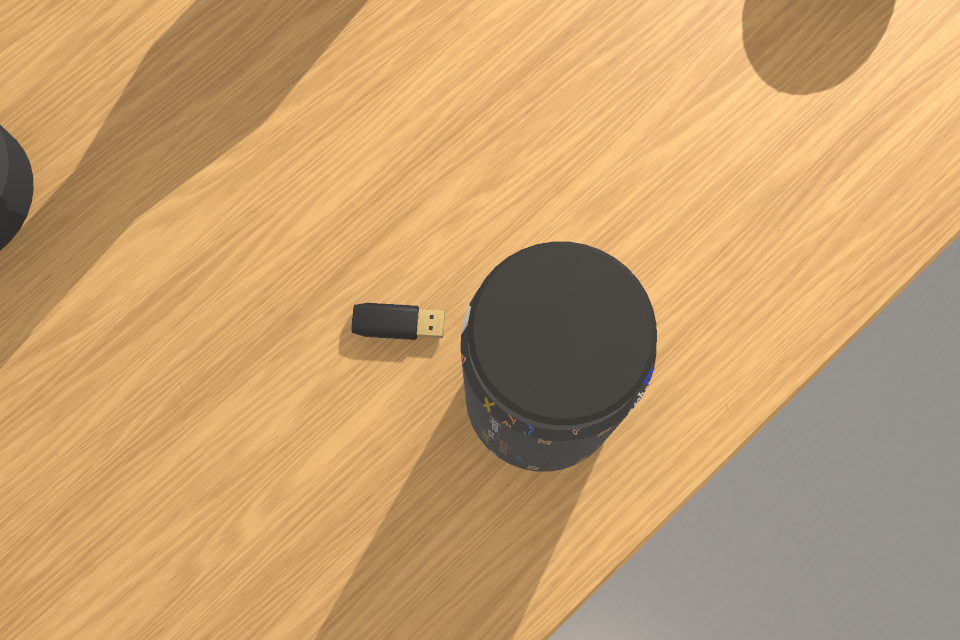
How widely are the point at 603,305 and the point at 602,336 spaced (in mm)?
11

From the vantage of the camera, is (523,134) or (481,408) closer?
(481,408)

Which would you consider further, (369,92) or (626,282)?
(369,92)

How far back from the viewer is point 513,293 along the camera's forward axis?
350 mm

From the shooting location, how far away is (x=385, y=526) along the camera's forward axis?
459mm

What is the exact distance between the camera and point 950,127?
50.4 cm

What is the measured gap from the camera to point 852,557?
118.4cm

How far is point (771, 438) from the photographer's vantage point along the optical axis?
47.93 inches

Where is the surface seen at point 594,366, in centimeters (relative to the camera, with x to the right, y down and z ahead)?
(3.8, 1.5, 34.3)

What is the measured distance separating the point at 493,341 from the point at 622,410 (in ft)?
0.171

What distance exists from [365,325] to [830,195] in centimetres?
23.0

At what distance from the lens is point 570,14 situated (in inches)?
20.46

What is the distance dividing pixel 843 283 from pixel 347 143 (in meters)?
0.245

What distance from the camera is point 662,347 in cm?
47.8

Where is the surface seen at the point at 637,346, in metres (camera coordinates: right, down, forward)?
(0.052, 0.009, 0.345)

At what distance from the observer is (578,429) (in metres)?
0.355

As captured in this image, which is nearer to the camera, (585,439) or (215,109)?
(585,439)
